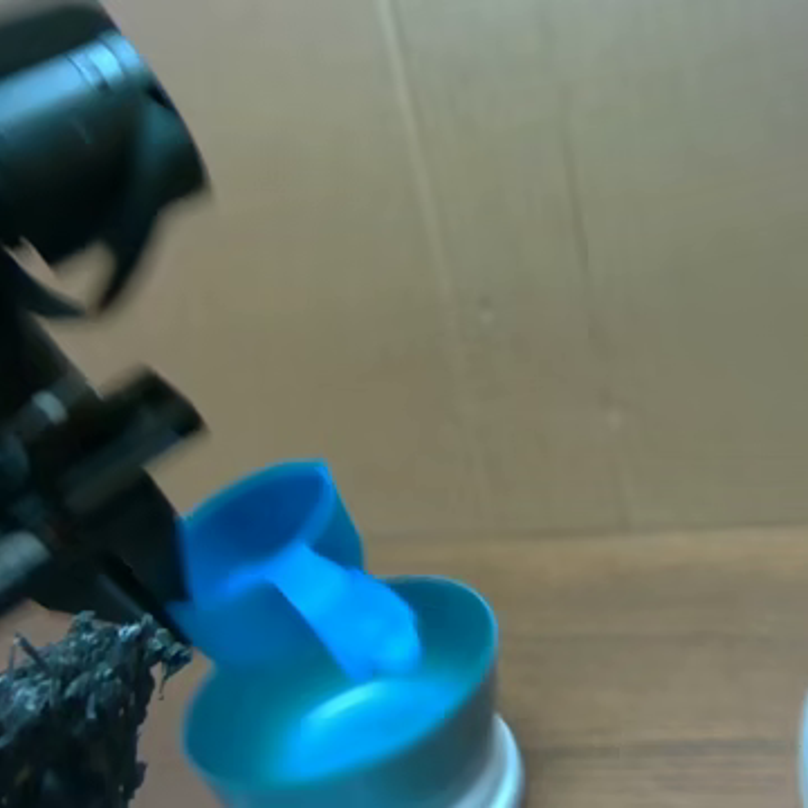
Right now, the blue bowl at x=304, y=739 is 39 cm from the gripper tips.
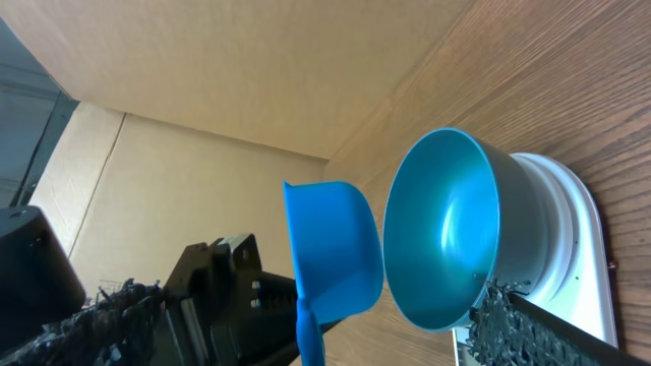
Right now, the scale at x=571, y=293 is 23 cm from the gripper tips.
